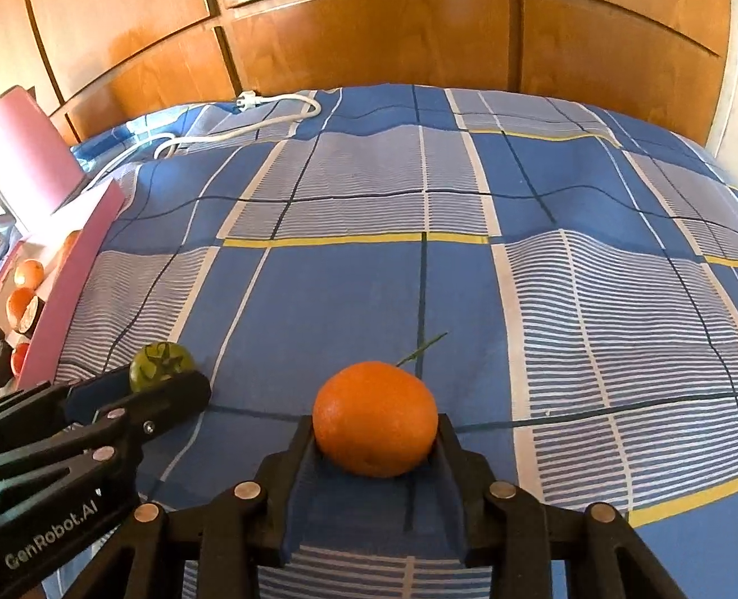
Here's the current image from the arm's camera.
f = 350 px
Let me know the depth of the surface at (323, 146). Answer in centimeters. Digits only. 28.3
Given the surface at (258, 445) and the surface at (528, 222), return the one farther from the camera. surface at (528, 222)
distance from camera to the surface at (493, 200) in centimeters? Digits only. 20.8
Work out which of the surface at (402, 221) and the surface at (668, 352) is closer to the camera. surface at (668, 352)
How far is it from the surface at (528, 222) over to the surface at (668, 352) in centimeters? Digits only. 11.0
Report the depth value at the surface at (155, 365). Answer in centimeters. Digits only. 12.4
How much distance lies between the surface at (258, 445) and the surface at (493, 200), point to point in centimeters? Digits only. 19.3
